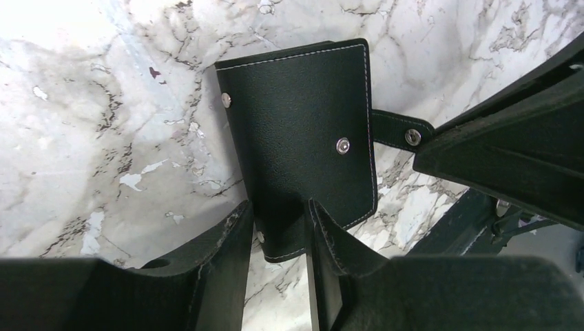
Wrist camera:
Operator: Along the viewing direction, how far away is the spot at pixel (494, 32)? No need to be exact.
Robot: 0.25 m
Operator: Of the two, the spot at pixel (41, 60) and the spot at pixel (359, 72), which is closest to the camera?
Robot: the spot at pixel (41, 60)
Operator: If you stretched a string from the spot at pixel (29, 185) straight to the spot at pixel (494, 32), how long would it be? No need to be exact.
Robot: 0.33 m
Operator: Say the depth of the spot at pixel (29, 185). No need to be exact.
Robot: 0.11 m
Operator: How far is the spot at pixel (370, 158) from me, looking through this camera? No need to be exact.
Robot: 0.17 m
